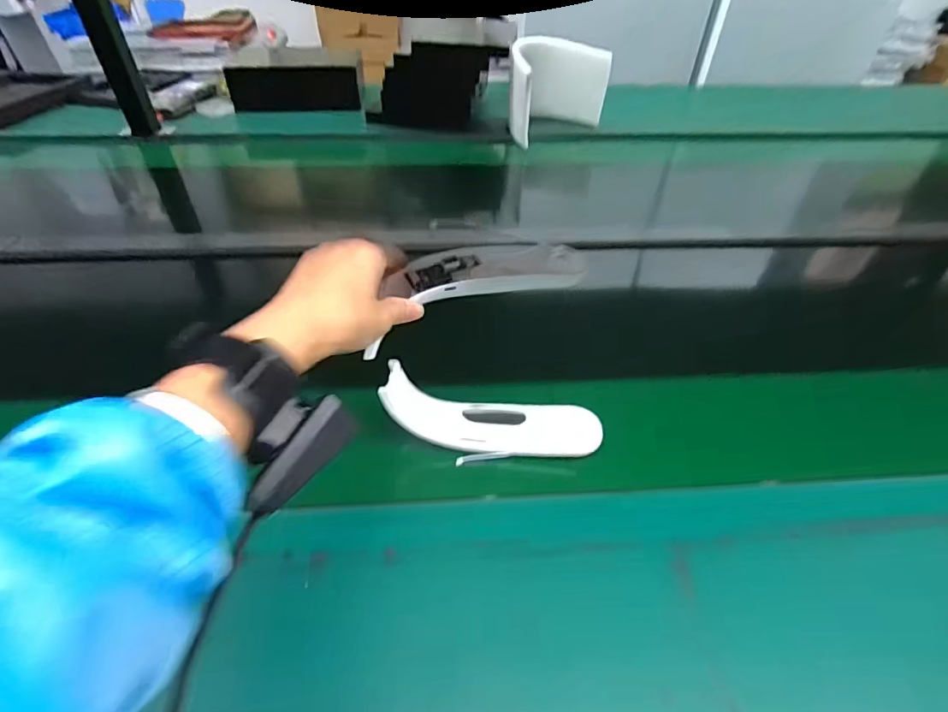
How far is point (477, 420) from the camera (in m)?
0.40
